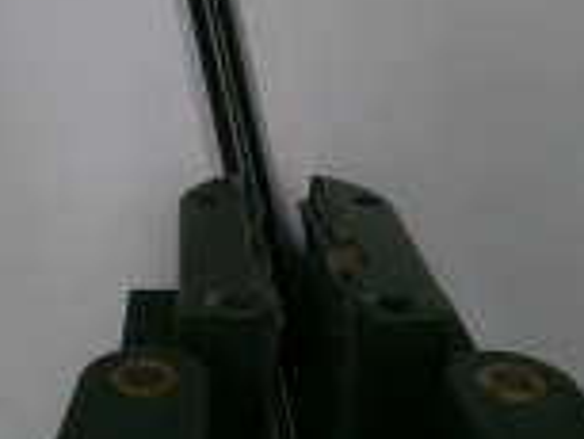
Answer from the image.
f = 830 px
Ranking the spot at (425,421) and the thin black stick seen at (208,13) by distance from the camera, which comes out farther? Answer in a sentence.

Depth comparison of the spot at (425,421) and the thin black stick seen at (208,13): the farther is the thin black stick seen at (208,13).

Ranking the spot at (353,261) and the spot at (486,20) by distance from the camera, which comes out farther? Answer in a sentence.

Depth comparison of the spot at (353,261) and the spot at (486,20): the farther is the spot at (486,20).

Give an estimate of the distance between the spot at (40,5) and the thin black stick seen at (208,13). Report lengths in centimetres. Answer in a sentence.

distance from the spot at (40,5) to the thin black stick seen at (208,13) is roughly 3.0 centimeters

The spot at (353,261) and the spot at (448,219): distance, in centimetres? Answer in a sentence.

The vector from the spot at (353,261) to the spot at (448,219) has a length of 4.0 centimeters.

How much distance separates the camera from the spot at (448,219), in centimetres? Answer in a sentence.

The camera sees the spot at (448,219) at a depth of 11.7 centimeters.

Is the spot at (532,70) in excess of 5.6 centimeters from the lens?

yes

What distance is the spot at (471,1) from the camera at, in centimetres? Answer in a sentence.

The estimated depth of the spot at (471,1) from the camera is 12.1 centimeters.

